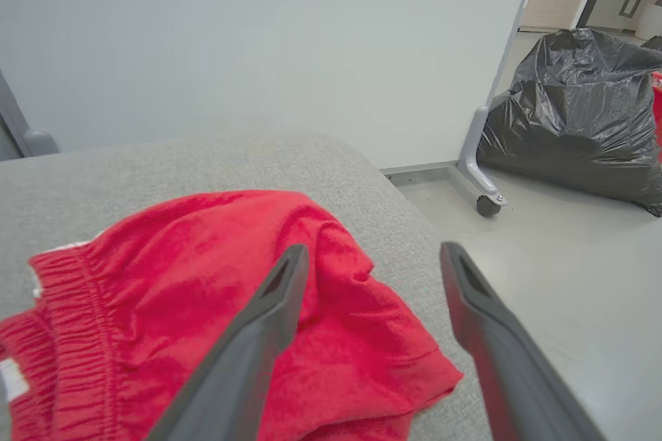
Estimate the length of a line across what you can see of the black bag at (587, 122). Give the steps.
Physical size ≈ 44.3 cm
Edge pixels: (569, 186), (613, 36)
Apparent size = √((613 − 569)² + (186 − 36)²) = 156 px
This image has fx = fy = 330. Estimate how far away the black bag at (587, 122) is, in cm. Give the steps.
Distance from the camera = focal length × physical size ÷ apparent size = 330 × 44.3 ÷ 156 = 93.7 cm
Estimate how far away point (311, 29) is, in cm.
62.4
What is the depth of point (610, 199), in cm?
116.8
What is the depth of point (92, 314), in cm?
13.5
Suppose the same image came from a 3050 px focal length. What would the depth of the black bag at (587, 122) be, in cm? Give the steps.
Distance from the camera = focal length × physical size ÷ apparent size = 3050 × 44.3 ÷ 156 = 866.1 cm
